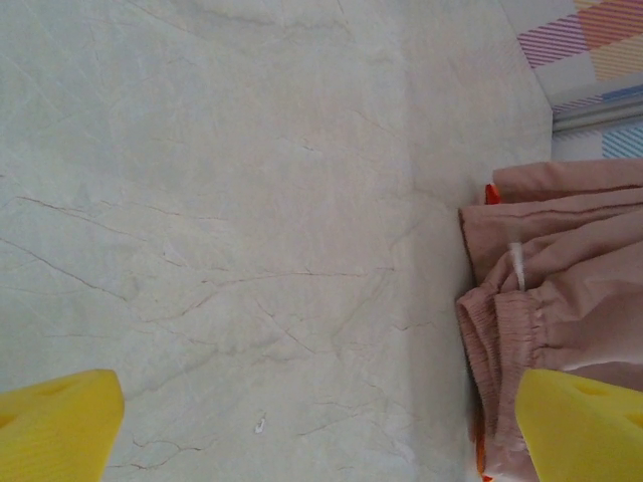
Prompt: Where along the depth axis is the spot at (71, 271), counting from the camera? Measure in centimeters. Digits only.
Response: 15.3

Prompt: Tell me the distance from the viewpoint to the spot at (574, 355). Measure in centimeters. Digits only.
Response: 33.1

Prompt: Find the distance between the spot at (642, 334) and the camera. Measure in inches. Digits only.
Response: 11.5

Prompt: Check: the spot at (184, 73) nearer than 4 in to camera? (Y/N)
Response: N.

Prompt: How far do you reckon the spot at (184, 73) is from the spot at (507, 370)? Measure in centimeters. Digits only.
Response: 36.9

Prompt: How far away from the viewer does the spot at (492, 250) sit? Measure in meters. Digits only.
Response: 0.410

